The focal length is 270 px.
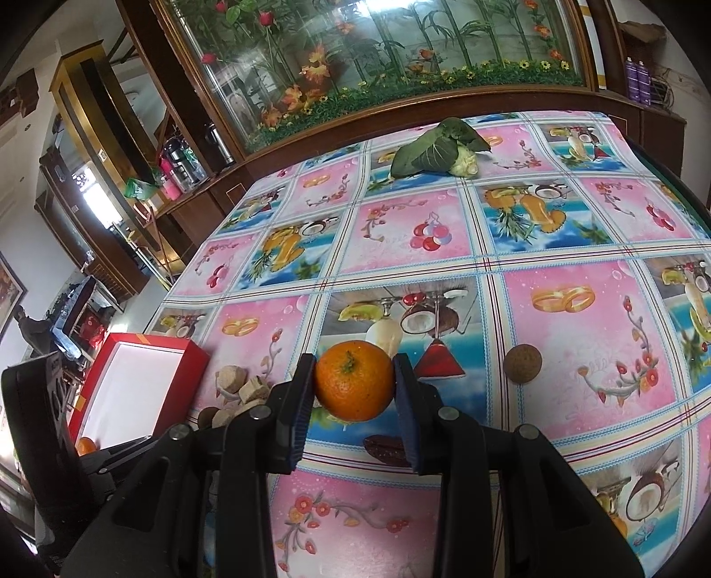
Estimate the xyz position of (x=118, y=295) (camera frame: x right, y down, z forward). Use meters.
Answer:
(-3.397, 0.021, 2.895)

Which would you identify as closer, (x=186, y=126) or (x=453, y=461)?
(x=453, y=461)

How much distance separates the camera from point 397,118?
3.165 ft

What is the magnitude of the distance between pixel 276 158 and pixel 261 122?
9.18 inches

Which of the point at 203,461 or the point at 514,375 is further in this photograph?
the point at 514,375

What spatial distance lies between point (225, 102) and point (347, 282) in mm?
1462

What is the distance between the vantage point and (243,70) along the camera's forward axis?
93.2 centimetres

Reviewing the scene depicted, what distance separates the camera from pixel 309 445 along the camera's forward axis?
6.15 inches

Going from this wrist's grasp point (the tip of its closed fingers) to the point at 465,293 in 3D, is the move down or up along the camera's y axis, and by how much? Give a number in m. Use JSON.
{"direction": "up", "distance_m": 0.036}

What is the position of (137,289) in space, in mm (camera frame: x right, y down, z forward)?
(-2898, -53, 2869)

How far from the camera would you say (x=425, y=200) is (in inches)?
11.76

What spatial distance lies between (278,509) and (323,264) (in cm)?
22.6

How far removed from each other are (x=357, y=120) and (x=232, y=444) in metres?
1.228

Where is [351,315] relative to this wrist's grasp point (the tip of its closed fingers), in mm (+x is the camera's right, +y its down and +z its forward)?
(-2, -19, 90)

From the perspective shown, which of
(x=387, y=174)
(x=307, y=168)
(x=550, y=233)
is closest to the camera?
(x=550, y=233)

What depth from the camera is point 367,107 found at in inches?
39.72

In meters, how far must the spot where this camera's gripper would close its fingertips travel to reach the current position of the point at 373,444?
0.046

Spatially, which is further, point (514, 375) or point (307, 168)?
point (307, 168)

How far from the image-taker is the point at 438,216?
0.879 feet

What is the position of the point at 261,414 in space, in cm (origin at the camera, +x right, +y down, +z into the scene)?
(-2.8, 3.8, 7.6)

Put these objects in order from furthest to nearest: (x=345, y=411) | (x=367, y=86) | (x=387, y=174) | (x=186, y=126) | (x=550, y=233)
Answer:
(x=186, y=126) → (x=367, y=86) → (x=387, y=174) → (x=550, y=233) → (x=345, y=411)

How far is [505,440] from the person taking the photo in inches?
2.61

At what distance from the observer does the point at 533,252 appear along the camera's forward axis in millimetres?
190

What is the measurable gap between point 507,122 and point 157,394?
2.002 ft

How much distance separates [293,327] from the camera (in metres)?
0.235

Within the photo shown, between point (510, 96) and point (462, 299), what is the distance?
1.125 m

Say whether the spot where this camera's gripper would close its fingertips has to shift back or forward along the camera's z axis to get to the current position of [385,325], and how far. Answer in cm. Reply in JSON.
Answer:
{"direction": "forward", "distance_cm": 7.1}
